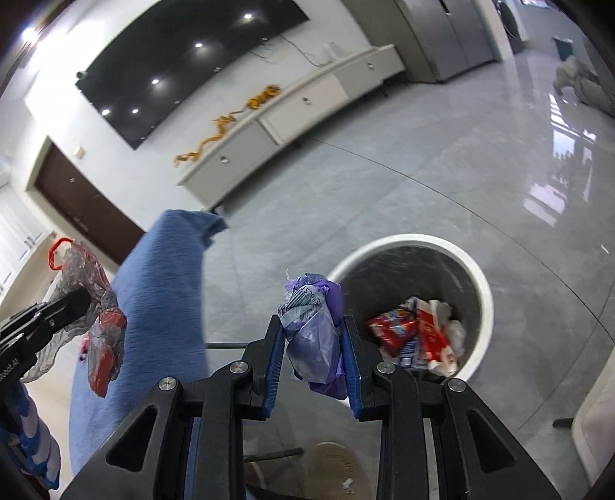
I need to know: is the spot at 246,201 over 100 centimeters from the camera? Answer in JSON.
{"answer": true}

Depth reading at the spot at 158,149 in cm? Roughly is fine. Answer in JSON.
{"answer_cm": 129}

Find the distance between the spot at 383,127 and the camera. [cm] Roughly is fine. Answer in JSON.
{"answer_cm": 111}

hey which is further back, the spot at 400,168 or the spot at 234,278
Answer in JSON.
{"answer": "spot at 234,278"}

